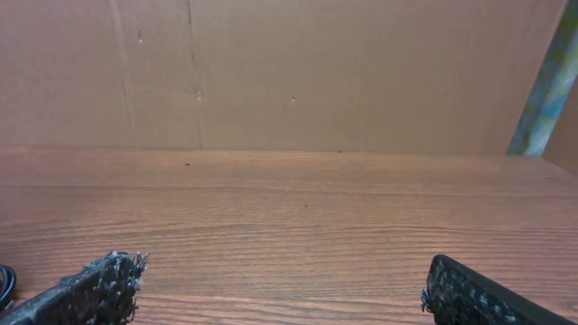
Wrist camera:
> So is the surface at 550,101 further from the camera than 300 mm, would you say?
Yes.
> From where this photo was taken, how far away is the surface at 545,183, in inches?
Depth: 20.3 in.
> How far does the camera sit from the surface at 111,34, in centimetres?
Somewhere near 55.0 cm.
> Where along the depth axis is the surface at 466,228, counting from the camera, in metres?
I'd estimate 0.401 m.
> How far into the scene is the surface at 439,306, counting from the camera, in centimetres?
8.8 cm.
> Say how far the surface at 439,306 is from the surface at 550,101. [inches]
I get 27.9 in.
